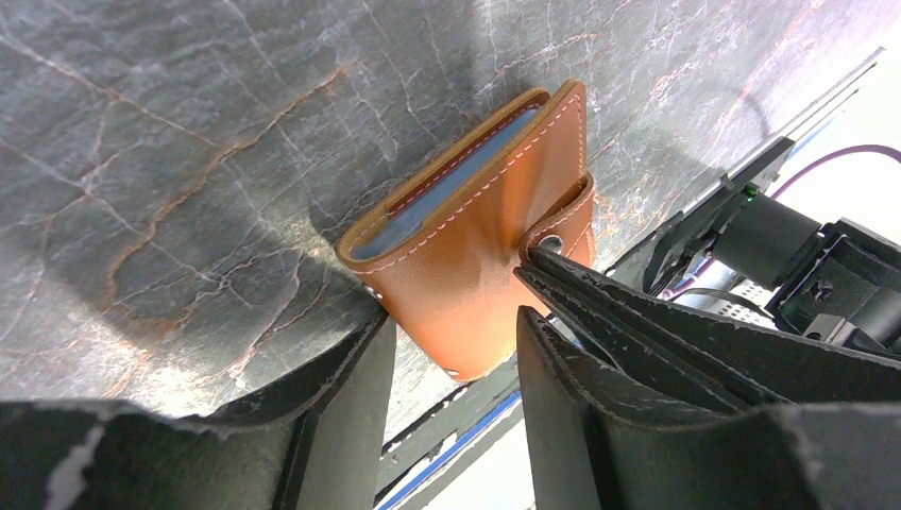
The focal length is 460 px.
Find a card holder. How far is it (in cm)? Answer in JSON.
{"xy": [498, 197], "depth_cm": 12.0}
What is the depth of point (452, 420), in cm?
25.1
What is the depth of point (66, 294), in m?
0.080
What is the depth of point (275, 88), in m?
0.083
